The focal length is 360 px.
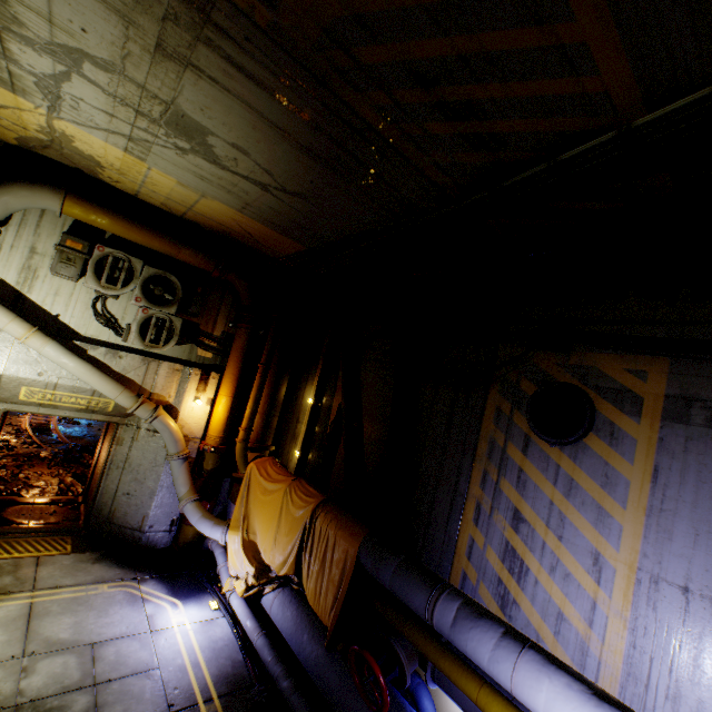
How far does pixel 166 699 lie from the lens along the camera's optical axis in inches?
180

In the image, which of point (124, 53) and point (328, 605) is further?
point (328, 605)

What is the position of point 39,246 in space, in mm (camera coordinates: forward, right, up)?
(6668, -5928, 2052)

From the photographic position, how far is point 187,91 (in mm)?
3961

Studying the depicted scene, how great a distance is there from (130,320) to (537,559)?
8.47m

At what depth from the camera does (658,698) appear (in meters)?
3.42

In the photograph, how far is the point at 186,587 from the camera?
22.4ft

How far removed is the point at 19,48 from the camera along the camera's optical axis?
12.9 ft

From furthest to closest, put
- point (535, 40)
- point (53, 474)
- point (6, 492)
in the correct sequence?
point (53, 474) > point (6, 492) > point (535, 40)

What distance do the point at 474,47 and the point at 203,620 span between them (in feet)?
27.7

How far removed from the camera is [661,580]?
3602mm

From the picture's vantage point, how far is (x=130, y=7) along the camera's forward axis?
10.2ft

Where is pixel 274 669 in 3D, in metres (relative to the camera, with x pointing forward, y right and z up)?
(5.14, -1.18, -4.52)

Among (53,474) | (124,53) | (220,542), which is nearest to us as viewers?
(124,53)

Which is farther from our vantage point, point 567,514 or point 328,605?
point 328,605

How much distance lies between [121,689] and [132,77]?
24.3 feet

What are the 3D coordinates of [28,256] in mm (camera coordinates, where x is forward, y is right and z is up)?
(6586, -6061, 1842)

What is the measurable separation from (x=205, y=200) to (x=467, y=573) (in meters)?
7.60

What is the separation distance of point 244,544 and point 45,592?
3123mm

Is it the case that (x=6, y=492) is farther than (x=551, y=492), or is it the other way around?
(x=6, y=492)

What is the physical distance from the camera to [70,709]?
13.7ft

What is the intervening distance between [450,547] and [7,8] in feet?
26.7

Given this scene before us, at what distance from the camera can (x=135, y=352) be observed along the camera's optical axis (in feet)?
25.4
